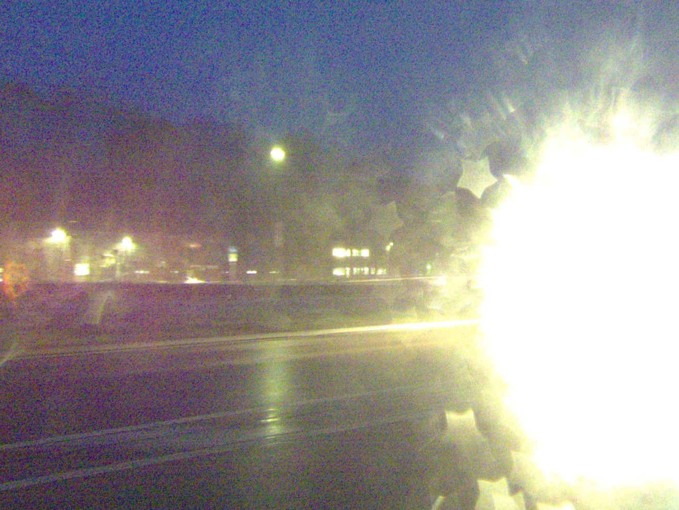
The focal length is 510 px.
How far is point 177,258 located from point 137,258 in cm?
397

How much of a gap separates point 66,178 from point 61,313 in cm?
3101

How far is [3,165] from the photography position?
3729 cm

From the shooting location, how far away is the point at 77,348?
9248 millimetres

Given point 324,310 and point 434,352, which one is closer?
point 434,352

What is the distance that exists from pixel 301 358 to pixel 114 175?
3842 cm

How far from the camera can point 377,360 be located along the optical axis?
8469 millimetres

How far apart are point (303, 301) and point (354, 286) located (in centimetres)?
366

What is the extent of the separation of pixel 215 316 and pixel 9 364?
4240 mm

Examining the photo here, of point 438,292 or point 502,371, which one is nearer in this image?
point 502,371

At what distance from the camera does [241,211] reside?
58251mm

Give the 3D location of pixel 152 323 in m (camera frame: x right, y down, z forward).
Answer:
(-4.02, 1.43, 10.96)

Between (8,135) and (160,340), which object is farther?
(8,135)

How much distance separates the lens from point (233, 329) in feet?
37.1

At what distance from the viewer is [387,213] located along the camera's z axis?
195 ft

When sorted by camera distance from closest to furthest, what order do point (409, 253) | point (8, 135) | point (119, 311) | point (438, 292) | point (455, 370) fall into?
point (455, 370)
point (119, 311)
point (438, 292)
point (8, 135)
point (409, 253)

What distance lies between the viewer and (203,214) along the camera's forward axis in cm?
4624

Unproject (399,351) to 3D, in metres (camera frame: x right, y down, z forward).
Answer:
(1.12, 1.71, 9.39)

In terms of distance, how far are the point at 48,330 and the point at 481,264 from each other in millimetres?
70879

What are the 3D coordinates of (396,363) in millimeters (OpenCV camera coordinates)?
(940, 1704, 8276)

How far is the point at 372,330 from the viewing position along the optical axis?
1270cm

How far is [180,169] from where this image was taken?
47.0 metres

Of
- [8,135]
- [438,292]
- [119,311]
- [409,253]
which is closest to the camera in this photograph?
[119,311]
